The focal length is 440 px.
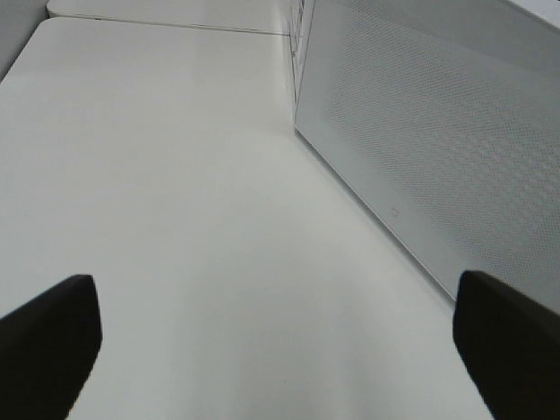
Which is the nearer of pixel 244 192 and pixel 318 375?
pixel 318 375

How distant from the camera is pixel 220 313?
0.377 meters

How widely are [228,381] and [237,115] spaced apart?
320mm

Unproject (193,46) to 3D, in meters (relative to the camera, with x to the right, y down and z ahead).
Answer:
(-0.127, -0.239, 0.637)

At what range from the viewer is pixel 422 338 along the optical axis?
15.07 inches

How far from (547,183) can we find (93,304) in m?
0.279

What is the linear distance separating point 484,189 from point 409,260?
0.412 ft

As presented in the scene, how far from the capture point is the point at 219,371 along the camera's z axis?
0.347m

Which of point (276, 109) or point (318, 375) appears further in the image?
point (276, 109)

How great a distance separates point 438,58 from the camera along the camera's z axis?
0.320 m

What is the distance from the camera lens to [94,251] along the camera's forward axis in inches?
15.85

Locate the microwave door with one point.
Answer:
(441, 147)

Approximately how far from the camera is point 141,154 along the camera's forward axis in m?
0.487

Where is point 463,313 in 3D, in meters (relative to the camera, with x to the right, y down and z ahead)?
(0.048, 0.027, 0.119)

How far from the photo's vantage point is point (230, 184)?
0.472 m

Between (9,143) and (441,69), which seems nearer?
(441,69)

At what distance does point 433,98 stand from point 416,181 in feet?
0.259

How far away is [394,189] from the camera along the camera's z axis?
41.8 centimetres
